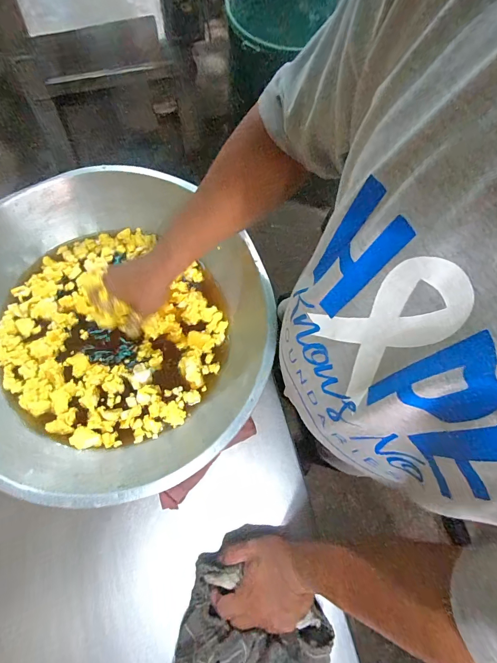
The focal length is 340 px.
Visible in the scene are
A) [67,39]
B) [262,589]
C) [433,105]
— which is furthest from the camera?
[67,39]

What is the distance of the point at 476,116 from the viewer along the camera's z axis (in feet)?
0.55

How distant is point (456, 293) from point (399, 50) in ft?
0.46

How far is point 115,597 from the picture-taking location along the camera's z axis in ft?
2.87

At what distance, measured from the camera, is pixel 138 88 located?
4.439ft

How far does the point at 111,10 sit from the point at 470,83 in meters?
1.79

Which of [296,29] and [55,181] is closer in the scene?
[55,181]

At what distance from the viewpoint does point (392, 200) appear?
0.691 ft

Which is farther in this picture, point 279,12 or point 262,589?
point 279,12

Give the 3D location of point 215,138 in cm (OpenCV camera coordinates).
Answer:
(-18.3, -99.4, 176.2)

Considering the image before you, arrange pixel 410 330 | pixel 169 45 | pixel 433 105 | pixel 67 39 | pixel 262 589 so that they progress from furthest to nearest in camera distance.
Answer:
pixel 169 45, pixel 67 39, pixel 262 589, pixel 410 330, pixel 433 105

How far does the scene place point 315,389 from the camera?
35.4 centimetres

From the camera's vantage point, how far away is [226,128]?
1.76m

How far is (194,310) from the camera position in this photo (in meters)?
0.54

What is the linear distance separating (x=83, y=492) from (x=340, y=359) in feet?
1.08

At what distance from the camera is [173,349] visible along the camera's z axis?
1.716 ft

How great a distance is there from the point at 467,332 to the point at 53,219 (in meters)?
0.58

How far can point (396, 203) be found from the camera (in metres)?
0.21

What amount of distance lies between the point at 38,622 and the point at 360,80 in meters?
1.23

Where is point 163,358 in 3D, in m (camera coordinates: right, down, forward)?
(-0.133, 0.041, 0.514)

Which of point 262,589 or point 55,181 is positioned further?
point 55,181

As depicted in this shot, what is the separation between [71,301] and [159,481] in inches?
12.33

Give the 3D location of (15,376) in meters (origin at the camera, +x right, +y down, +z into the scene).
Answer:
(-0.350, 0.067, 0.484)
